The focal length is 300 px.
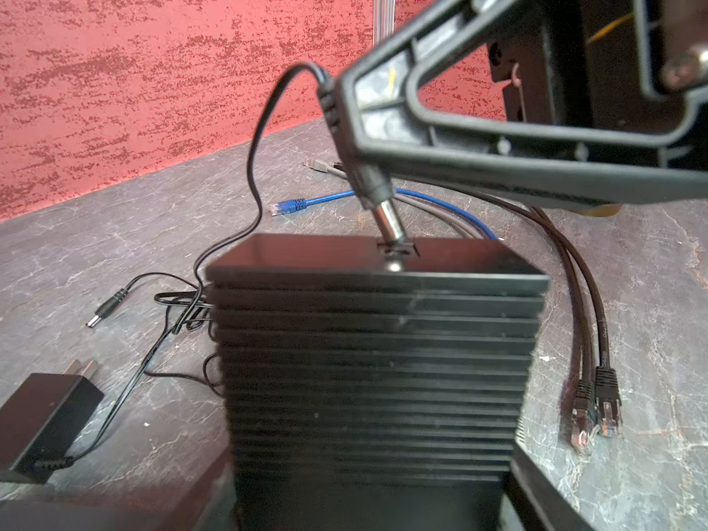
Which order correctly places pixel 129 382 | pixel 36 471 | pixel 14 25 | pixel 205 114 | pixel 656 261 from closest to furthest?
pixel 36 471 < pixel 129 382 < pixel 656 261 < pixel 14 25 < pixel 205 114

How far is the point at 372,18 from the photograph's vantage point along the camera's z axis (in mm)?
640

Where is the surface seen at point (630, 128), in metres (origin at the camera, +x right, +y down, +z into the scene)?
(0.061, -0.028, 0.063)

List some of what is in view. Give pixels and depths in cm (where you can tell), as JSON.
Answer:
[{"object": "plug", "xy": [372, 184], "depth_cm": 6.4}, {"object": "switch", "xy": [372, 367]}]

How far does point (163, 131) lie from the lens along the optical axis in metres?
0.461

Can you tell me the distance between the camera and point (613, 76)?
63 mm

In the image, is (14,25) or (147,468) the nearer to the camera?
(147,468)

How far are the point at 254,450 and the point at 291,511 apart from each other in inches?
0.63

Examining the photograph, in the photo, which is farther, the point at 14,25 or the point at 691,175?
the point at 14,25

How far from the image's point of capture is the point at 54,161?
0.395m

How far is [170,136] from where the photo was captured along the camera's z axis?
470mm

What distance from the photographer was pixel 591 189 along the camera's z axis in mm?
62

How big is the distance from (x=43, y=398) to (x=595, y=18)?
0.960 ft

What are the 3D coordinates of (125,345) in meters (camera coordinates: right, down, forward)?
(-0.177, 0.058, 0.240)

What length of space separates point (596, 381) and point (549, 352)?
0.033m

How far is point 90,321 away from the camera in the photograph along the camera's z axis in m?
0.253

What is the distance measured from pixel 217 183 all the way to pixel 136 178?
4.73 inches

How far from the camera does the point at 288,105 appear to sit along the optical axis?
0.585 m
